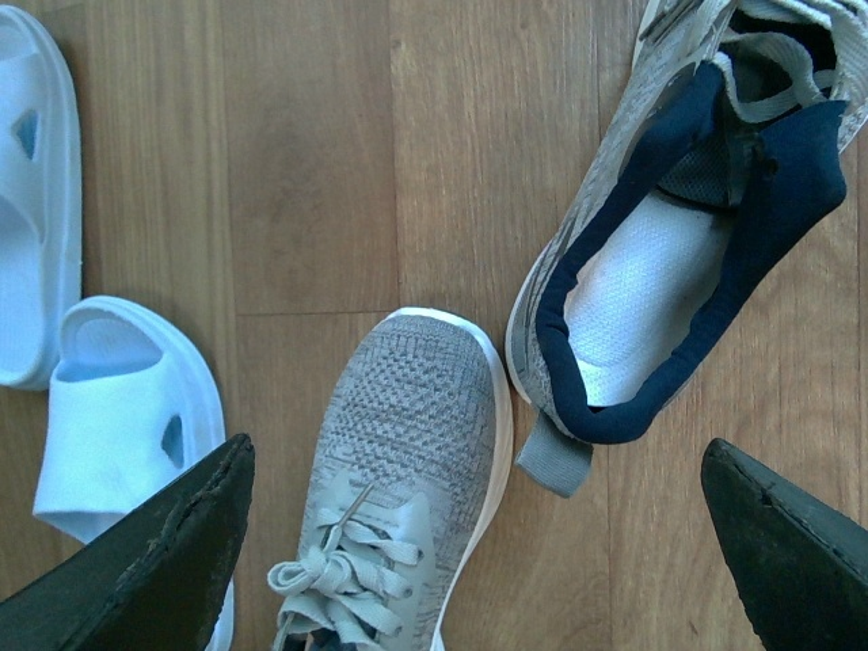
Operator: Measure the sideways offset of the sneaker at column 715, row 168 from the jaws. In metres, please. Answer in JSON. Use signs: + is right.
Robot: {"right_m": 0.102}
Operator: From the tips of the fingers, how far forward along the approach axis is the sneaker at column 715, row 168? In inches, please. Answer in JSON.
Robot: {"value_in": 5.5}
